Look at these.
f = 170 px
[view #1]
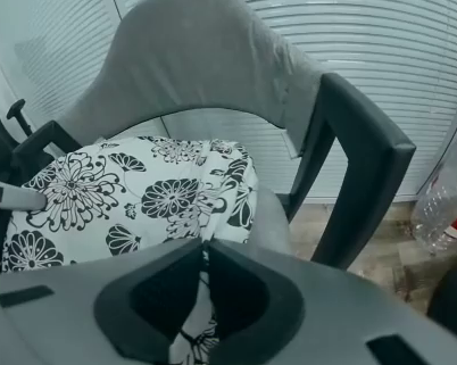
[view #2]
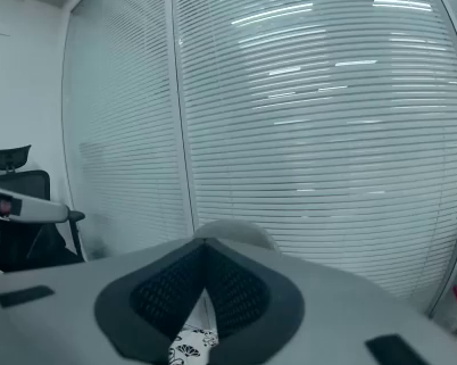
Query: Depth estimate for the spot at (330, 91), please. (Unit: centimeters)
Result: about 45.1 centimeters
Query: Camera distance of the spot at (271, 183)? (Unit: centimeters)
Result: about 56.0 centimeters
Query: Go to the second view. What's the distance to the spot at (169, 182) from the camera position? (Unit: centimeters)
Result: about 69.2 centimeters
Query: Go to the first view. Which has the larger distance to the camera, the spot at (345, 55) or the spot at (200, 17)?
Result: the spot at (345, 55)
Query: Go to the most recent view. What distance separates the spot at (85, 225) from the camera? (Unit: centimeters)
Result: about 103.8 centimeters
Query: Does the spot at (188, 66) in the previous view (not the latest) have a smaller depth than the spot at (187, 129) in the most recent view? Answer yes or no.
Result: yes
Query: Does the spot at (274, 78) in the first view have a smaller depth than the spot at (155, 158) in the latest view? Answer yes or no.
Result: yes
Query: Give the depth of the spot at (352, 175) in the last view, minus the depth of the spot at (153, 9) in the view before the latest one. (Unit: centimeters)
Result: 25.3 centimeters
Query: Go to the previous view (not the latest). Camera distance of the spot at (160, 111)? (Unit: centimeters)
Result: about 36.0 centimeters
